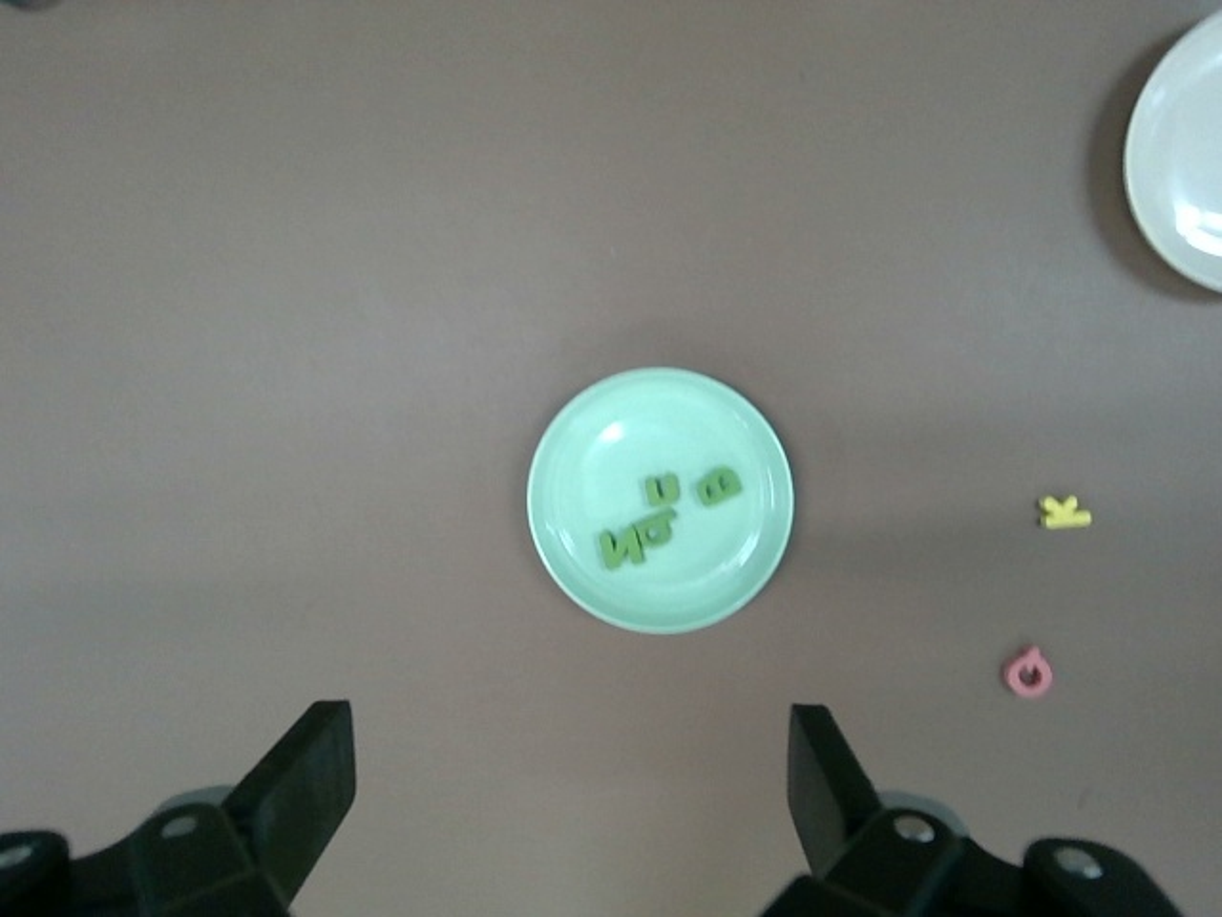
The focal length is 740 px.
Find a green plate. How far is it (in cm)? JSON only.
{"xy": [659, 488], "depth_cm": 57.7}
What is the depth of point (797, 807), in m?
0.141
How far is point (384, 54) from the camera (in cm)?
56.4
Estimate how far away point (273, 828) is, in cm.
11.7
